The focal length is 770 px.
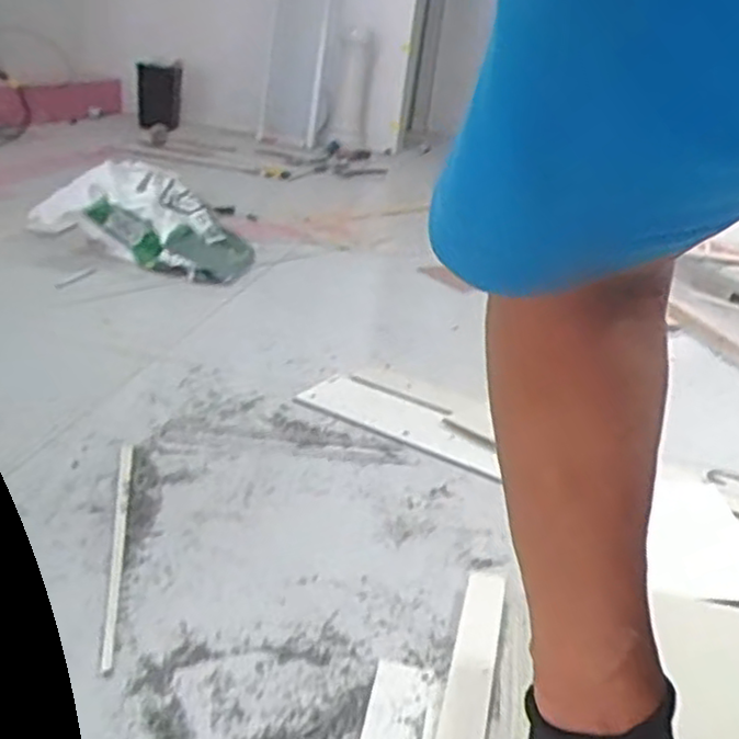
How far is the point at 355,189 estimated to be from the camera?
8.022ft

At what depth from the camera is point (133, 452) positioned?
0.93m

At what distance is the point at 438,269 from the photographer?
6.107 feet

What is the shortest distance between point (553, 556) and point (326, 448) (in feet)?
2.41

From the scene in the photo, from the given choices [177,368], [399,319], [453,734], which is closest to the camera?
[453,734]

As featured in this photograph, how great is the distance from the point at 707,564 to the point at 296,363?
67.5cm

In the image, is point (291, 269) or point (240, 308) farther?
point (291, 269)

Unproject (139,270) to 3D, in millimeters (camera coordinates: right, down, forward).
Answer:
(-425, -184, 1425)

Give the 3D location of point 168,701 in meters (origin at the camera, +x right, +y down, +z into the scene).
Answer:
(-0.168, 0.278, 0.644)

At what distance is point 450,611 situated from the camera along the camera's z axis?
815 millimetres

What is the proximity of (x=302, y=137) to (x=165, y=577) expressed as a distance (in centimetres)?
209.6

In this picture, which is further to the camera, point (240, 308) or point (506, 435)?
point (240, 308)

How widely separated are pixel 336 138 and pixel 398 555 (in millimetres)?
2114

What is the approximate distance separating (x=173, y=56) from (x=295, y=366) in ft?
3.98

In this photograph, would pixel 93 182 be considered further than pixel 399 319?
No

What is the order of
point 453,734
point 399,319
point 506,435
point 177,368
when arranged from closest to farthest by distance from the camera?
1. point 506,435
2. point 453,734
3. point 177,368
4. point 399,319

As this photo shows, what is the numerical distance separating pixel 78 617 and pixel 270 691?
18.7cm

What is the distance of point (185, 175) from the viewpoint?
213.7 cm

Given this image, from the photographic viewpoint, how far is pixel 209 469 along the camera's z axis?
3.121 feet

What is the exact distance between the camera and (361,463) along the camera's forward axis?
3.395ft

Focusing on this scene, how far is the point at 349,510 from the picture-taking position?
3.075 ft

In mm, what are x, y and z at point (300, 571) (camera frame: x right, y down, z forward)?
(-73, 216, 821)

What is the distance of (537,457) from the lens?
32.2 cm
